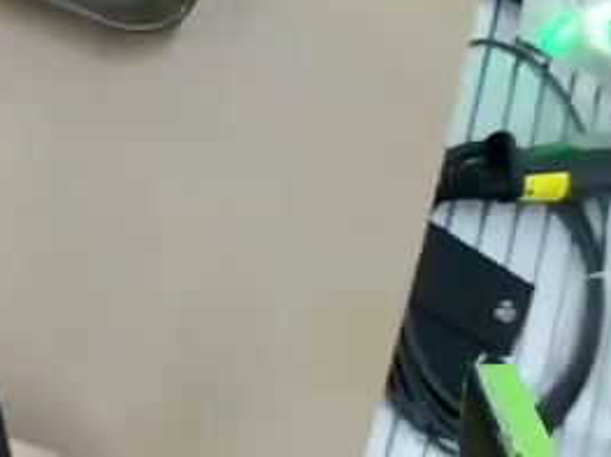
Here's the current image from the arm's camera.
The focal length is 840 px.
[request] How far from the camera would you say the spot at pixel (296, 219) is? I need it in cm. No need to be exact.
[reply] Maybe 41 centimeters.
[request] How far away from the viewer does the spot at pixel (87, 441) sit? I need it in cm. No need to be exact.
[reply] Somewhere near 36 centimeters.
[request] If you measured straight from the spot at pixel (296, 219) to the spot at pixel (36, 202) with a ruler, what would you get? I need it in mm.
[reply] Looks like 126 millimeters.
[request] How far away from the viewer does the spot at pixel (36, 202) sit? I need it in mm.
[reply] The camera is 364 millimeters from the spot at pixel (36, 202).
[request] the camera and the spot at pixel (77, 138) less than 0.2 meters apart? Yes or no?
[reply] no
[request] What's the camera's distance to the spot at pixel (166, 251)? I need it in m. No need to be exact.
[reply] Around 0.39 meters.
